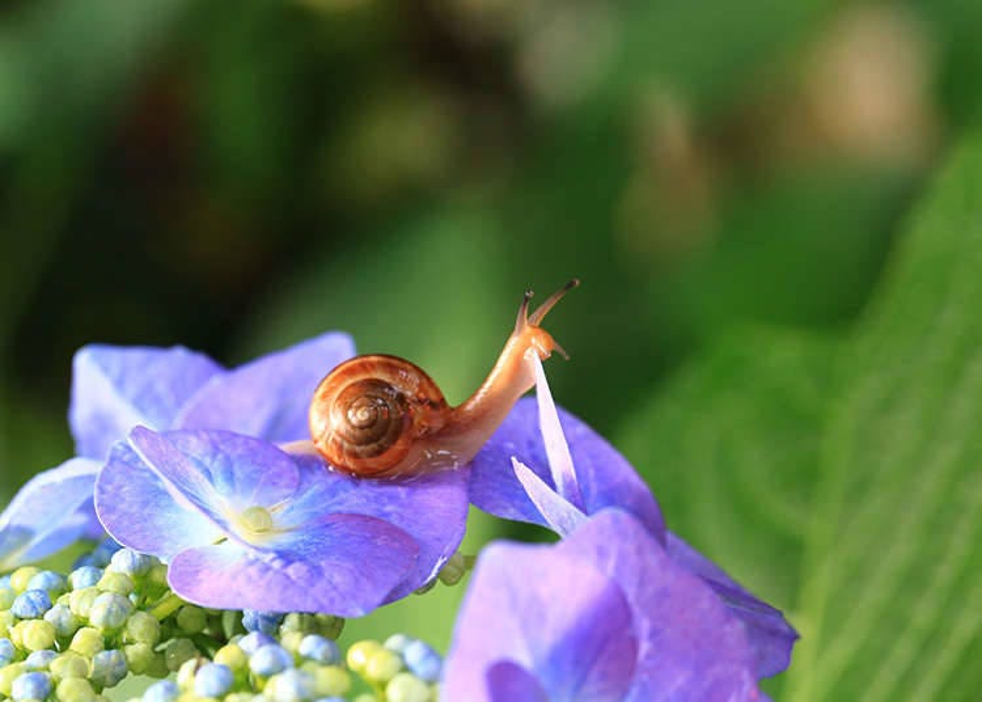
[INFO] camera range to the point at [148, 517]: 206mm
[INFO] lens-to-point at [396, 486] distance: 216mm
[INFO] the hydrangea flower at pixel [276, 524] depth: 213mm
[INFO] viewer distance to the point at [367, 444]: 213mm
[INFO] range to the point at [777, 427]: 311mm
